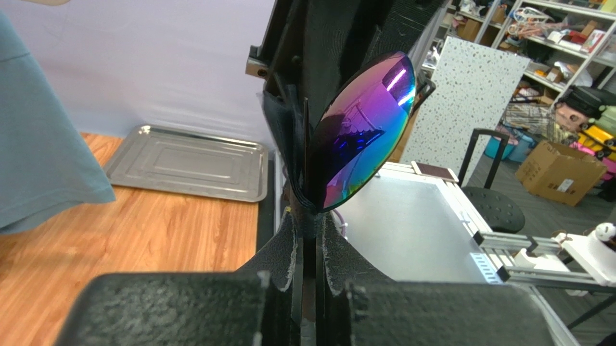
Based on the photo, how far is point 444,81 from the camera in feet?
7.579

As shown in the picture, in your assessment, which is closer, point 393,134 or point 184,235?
point 393,134

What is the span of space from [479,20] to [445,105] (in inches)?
70.49

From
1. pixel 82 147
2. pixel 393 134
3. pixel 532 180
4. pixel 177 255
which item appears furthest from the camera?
pixel 532 180

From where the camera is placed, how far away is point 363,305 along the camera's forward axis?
31mm

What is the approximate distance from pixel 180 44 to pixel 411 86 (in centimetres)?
77.3

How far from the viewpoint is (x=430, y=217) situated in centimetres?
82.2

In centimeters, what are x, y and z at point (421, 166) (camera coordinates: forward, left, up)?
(104.5, -36.6, 3.0)

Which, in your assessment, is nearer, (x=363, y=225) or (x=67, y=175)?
(x=67, y=175)

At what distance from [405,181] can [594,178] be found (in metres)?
3.054

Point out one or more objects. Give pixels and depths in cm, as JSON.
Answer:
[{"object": "metal tray", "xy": [185, 162], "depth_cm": 75.0}]

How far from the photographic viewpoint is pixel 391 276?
62.3 centimetres

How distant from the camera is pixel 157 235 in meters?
0.567

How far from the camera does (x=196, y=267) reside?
1.751ft

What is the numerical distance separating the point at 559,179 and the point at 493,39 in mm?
2364

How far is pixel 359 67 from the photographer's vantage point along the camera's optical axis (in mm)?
148

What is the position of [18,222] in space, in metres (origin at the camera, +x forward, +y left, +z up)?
(0.421, 0.401, -0.063)

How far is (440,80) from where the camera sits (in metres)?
2.303
